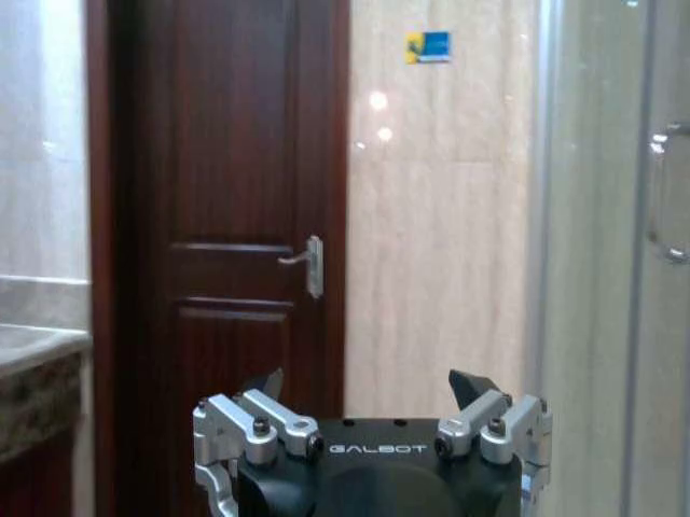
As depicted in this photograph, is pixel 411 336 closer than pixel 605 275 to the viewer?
No

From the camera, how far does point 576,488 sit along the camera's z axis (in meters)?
0.73

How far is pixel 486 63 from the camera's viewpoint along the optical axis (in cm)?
97.5

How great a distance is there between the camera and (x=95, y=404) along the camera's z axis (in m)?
1.10

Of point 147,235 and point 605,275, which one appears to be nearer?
point 605,275

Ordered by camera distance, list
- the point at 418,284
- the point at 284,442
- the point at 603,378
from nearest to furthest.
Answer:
1. the point at 284,442
2. the point at 603,378
3. the point at 418,284

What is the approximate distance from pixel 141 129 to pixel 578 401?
1.40 metres

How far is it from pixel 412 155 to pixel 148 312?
3.179 feet

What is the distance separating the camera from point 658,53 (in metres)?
0.56

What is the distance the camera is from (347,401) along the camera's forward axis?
104.2 centimetres

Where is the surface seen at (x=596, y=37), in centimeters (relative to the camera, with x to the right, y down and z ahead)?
(52.5, -35.9, 74.1)

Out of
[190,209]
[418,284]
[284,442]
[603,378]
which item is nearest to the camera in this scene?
[284,442]

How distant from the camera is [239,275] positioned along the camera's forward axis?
3.828 ft

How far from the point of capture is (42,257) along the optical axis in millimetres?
1120

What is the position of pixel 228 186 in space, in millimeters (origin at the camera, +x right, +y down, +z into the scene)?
(-405, -189, 1163)

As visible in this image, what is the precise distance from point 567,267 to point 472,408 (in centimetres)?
80.5

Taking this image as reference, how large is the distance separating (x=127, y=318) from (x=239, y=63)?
0.74 meters

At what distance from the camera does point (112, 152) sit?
109.4cm

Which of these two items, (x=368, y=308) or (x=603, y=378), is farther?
(x=368, y=308)

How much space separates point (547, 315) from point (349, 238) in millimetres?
552

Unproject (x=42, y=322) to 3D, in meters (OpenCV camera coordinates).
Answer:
(-0.980, 0.145, 1.106)

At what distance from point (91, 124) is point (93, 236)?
261 millimetres

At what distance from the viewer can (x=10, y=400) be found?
89.9 cm
